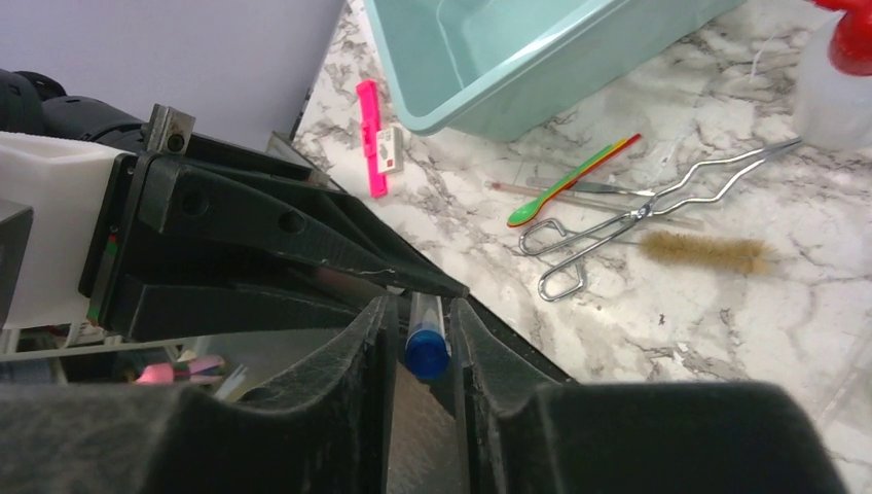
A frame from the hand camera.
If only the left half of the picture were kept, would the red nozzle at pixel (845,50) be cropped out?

yes

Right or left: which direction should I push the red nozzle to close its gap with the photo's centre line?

left

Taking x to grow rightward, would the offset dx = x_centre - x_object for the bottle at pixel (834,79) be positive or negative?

negative

